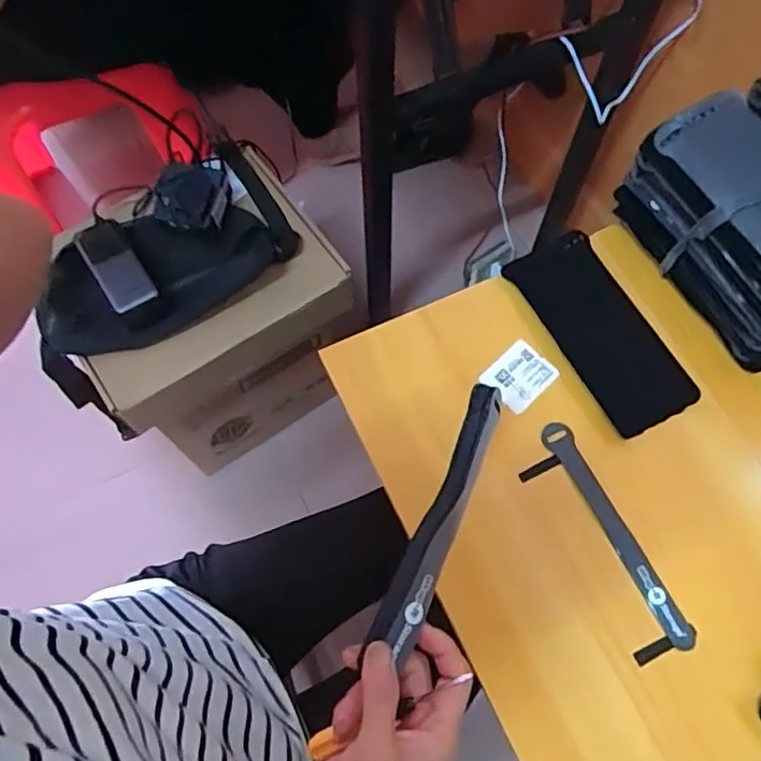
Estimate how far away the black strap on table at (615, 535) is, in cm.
49.2
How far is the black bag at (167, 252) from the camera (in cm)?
73.6
